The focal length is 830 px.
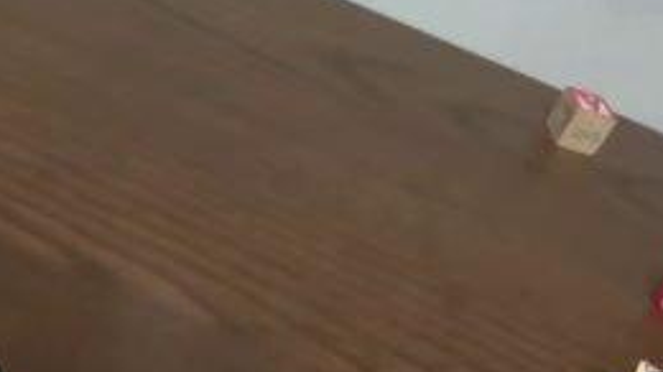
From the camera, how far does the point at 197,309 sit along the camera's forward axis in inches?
12.73

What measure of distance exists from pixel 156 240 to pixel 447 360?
13.1 centimetres

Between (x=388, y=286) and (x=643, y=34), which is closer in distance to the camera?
(x=388, y=286)

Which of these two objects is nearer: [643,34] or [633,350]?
[633,350]

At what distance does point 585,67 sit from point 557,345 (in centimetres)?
28.0

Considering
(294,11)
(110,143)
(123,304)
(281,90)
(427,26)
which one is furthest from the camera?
(427,26)

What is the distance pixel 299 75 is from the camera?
49.3 centimetres

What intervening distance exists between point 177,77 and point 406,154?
0.13 meters

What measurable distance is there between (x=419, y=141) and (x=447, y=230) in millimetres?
76

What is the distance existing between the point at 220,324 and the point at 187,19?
238 millimetres

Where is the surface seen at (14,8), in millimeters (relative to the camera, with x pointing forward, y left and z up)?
(440, 172, 96)

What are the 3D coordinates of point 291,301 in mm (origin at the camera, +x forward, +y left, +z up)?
(344, 16, -47)

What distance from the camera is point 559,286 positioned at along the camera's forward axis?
16.63 inches

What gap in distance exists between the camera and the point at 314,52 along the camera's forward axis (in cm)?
52.3

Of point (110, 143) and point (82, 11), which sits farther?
point (82, 11)

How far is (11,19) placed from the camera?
0.43 metres

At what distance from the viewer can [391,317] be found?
1.178 feet

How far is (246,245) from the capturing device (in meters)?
0.36

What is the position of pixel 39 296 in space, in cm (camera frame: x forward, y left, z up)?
(30.1, 10.5, -4.0)

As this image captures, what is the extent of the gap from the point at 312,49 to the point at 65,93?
0.18 meters

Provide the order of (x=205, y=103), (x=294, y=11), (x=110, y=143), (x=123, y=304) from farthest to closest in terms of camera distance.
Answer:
(x=294, y=11) > (x=205, y=103) > (x=110, y=143) > (x=123, y=304)

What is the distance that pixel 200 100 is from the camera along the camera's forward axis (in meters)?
0.43

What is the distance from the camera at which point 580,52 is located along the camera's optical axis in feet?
1.95
